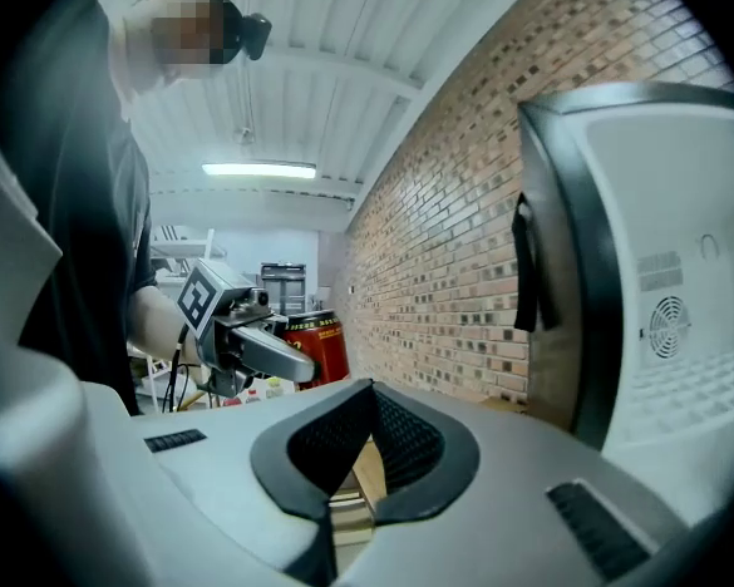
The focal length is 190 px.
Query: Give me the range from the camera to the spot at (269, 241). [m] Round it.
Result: 4.23 meters.
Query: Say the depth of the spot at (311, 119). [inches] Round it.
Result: 56 inches.
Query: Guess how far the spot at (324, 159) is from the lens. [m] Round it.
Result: 2.04 meters.
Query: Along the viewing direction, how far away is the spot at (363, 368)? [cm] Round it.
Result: 228 centimeters.
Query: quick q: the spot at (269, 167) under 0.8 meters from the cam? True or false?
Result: False.
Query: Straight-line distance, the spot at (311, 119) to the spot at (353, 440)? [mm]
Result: 2320 millimeters.
